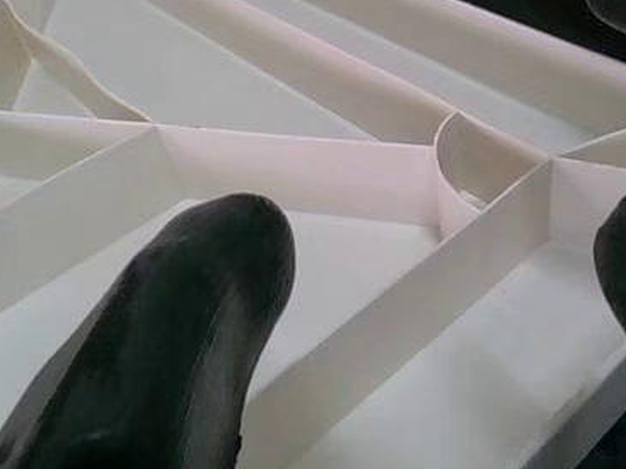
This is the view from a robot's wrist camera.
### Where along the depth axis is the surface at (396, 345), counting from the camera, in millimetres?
Around 166 millimetres.

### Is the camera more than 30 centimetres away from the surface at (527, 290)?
nope

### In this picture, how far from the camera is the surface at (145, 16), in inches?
Around 13.5 inches.

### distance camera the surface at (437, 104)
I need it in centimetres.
Roughly 21.8 centimetres.

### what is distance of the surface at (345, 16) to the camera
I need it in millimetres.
That's 306 millimetres.

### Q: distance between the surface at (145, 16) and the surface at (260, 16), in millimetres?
Approximately 86 millimetres.

